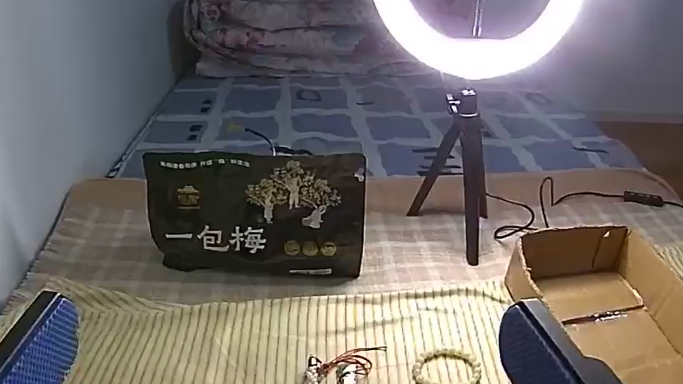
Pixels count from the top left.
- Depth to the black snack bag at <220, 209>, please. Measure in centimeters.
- Around 55.2 cm.
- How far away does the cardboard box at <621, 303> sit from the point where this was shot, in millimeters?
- I'd say 468 mm.
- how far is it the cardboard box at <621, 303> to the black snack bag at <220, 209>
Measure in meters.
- 0.469 m or so.
